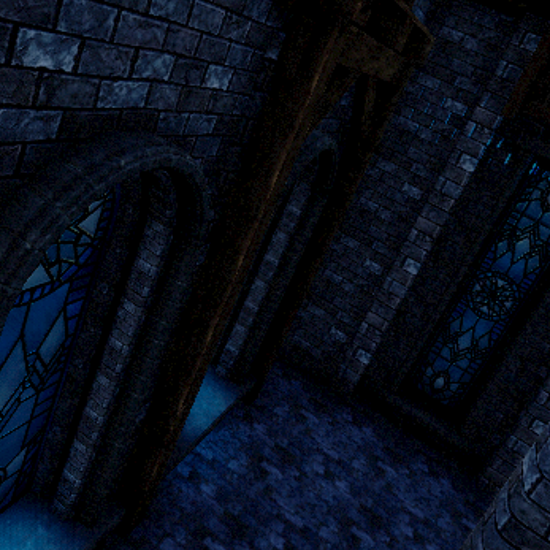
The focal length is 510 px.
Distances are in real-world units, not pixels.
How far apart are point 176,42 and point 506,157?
6.38 meters

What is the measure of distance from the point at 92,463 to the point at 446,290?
5941 millimetres

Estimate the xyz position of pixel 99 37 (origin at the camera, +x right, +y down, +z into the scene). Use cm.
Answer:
(-85, -117, 240)

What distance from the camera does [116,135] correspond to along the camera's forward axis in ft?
9.28

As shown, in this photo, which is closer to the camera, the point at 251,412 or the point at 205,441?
the point at 205,441

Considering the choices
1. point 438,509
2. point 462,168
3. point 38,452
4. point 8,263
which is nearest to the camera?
point 8,263

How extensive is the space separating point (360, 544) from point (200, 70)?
6549 mm

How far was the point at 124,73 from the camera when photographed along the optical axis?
2.68 m

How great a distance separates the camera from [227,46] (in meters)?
3.33

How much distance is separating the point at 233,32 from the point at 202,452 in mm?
5929

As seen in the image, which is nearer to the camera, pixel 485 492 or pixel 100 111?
pixel 100 111

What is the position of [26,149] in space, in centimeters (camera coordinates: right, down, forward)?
(-118, -61, 244)

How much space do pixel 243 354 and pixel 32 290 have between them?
4.39 meters

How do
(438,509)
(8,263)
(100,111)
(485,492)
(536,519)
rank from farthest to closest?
(485,492), (438,509), (536,519), (100,111), (8,263)

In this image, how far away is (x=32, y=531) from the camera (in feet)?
17.0

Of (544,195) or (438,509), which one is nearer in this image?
(544,195)

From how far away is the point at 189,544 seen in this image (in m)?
6.37

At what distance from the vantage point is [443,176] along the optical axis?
25.8 feet

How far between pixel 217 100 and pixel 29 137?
1.54m

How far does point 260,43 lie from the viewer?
3670 millimetres

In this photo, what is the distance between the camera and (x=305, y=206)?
673cm

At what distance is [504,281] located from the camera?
8.40m

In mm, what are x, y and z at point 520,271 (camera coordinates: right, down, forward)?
(4092, -88, 8244)
